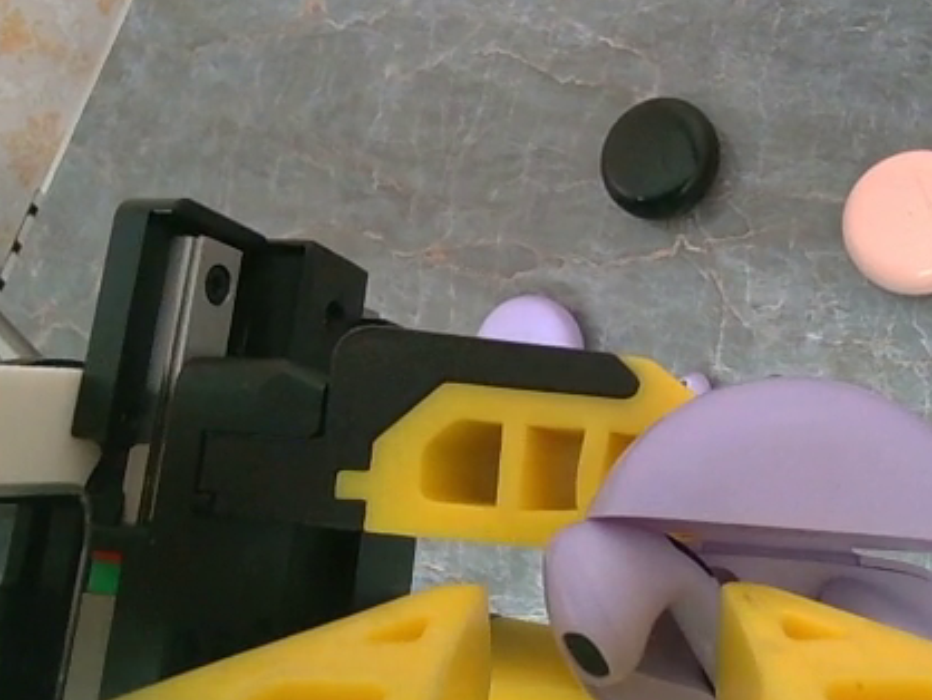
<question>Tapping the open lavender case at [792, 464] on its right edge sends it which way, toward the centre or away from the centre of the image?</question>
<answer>toward the centre</answer>
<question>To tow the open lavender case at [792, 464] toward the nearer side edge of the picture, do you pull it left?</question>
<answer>no</answer>
